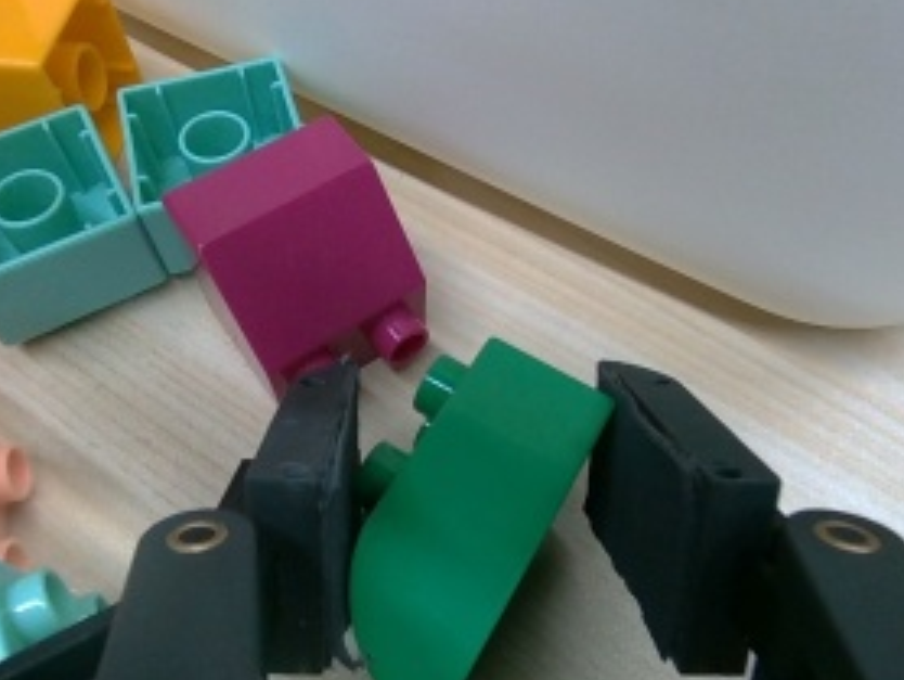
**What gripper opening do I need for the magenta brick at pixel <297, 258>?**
31 millimeters

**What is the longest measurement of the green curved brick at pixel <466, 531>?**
40 millimeters

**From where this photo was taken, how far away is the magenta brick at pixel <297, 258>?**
111 millimeters

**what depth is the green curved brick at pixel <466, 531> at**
76 millimeters

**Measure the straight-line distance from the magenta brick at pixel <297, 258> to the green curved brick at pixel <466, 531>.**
55 millimeters

